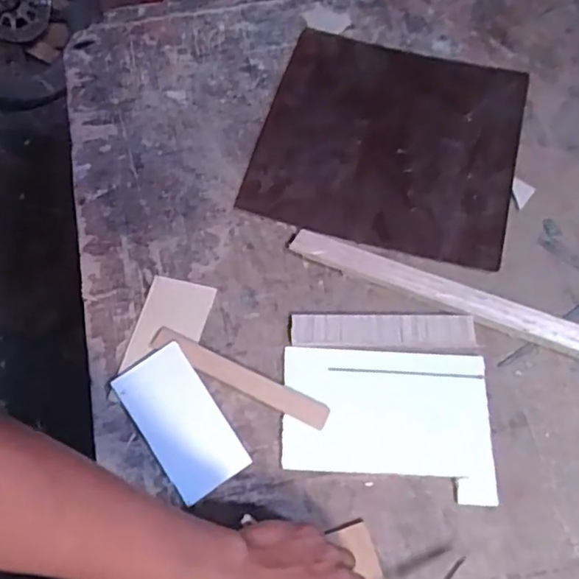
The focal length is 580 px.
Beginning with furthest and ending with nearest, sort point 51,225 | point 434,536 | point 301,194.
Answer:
point 51,225 > point 301,194 > point 434,536

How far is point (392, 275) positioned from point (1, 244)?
135.1 cm

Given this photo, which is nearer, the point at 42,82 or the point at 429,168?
the point at 429,168

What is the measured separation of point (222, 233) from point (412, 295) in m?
0.225

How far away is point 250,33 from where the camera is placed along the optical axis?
0.806 metres

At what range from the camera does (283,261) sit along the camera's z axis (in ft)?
2.138

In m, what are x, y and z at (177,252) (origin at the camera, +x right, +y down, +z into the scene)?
(-0.127, -0.042, 0.659)

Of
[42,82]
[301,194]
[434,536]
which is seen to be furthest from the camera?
[42,82]

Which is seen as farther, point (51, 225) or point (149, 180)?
point (51, 225)

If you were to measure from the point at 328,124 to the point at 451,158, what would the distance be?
0.155 metres

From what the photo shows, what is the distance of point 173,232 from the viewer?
0.669 m

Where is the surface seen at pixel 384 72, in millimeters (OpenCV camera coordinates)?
(125, -284, 761)

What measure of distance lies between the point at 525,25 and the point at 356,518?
693 millimetres

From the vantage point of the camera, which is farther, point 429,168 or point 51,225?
point 51,225

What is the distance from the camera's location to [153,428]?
0.568 m

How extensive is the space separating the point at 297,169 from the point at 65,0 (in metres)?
1.651

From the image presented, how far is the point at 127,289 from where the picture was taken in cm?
63.9

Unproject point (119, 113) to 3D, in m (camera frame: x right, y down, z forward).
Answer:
(-0.219, -0.227, 0.750)

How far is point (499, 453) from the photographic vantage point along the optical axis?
560 millimetres

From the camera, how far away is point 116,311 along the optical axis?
2.060ft

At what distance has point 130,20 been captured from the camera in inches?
32.81

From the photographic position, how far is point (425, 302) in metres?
0.613

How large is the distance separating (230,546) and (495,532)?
0.266 metres
